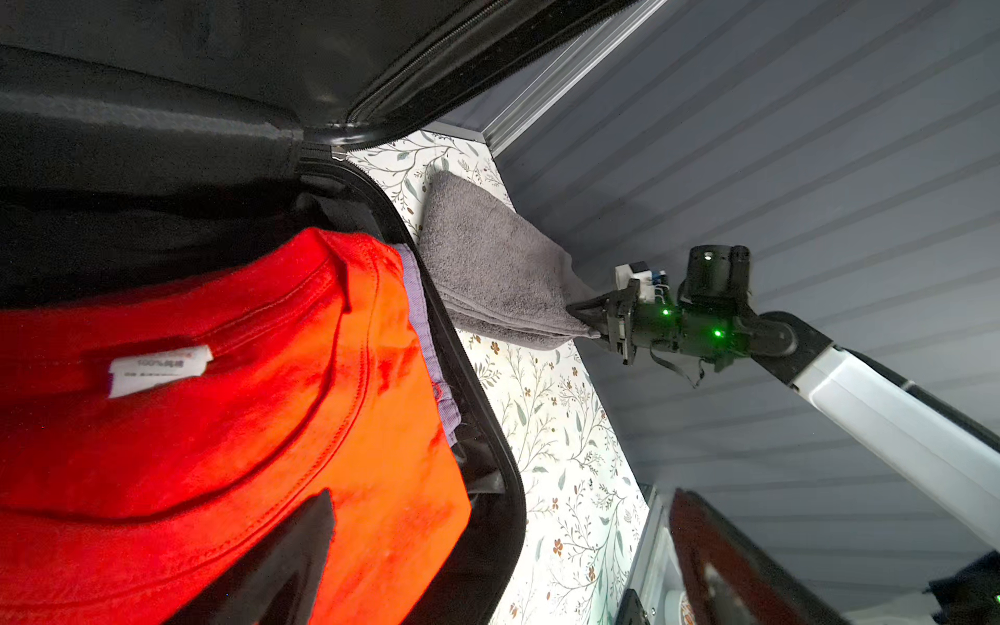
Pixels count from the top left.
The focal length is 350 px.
Query: If you compare how far the folded grey towel at (487, 259) and the folded red shirt at (216, 433) are from the gripper's fingertips, which one is closer?
Result: the folded red shirt
Query: If the folded red shirt at (216, 433) stays put, which way does the purple garment at (420, 302) go to reach it, right or left?
Result: left
Query: The purple garment at (420, 302) stays put while the folded red shirt at (216, 433) is moved to it. Is that move closer to the camera or farther from the camera?
Result: farther
